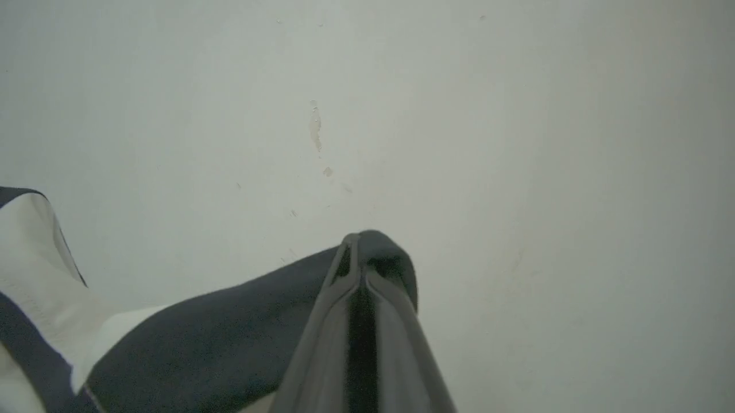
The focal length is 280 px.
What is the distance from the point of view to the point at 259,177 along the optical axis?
0.514m

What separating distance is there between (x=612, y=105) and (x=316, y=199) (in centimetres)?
47.6

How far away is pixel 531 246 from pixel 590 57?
0.291 m

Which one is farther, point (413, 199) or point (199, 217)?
point (199, 217)

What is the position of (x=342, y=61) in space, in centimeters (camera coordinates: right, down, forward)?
(-3.7, -24.3, 47.1)

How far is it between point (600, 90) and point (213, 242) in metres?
0.701

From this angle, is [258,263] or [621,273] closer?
[621,273]

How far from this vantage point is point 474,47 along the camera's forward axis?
1.412ft

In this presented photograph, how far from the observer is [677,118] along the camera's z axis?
1.237ft

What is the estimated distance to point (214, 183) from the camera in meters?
0.537

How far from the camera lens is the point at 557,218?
416 millimetres

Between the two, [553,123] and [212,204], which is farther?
[212,204]

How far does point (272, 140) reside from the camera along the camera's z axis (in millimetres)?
500

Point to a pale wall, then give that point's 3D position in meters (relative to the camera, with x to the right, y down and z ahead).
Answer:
(517, 144), at (0.231, -0.094, 0.424)

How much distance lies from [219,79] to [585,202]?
64.1cm

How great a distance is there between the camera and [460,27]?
0.433 m

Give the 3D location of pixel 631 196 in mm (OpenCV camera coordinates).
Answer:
(388, -14, 394)

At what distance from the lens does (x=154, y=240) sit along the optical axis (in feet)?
1.931
